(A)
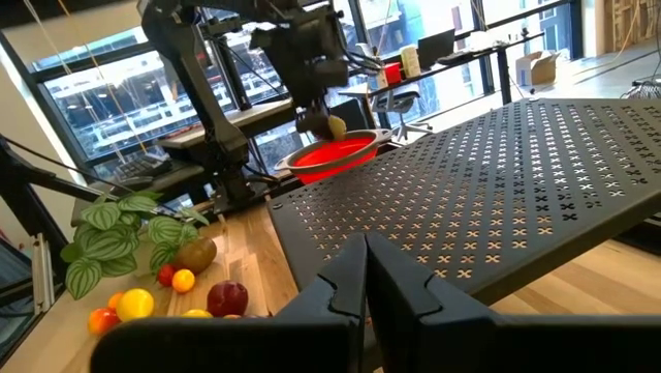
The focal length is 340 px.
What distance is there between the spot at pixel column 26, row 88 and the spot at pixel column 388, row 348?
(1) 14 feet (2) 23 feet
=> (1)
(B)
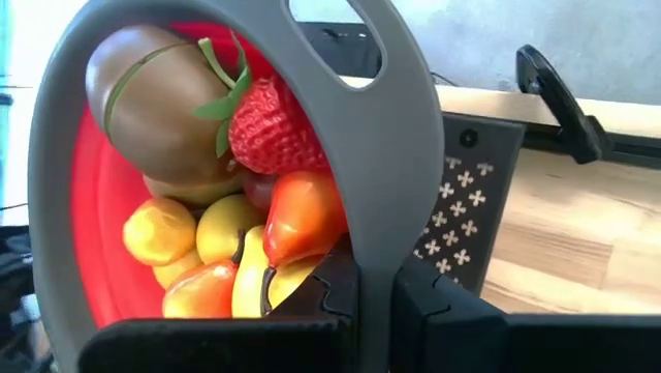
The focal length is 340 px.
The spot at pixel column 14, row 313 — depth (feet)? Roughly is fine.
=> 2 feet
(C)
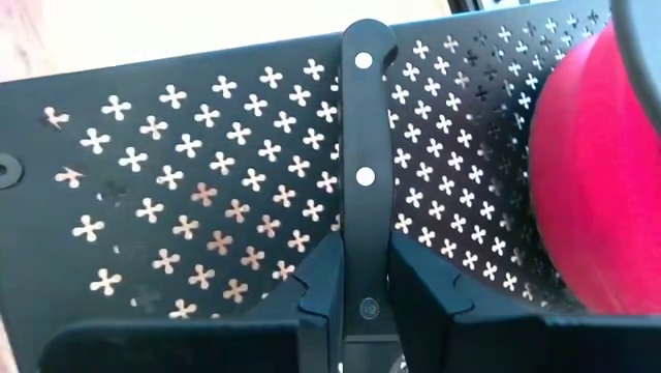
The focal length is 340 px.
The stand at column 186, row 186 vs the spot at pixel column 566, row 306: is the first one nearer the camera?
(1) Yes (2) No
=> (1)
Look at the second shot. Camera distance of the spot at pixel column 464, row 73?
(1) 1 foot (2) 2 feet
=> (1)
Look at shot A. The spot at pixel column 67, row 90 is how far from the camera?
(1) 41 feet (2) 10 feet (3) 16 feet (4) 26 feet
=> (2)
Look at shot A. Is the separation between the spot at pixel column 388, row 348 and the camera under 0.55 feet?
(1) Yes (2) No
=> (1)
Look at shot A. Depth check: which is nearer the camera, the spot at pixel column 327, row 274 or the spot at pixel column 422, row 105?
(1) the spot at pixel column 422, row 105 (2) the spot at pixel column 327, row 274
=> (2)
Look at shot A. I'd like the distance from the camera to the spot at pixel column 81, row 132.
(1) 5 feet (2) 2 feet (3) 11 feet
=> (3)
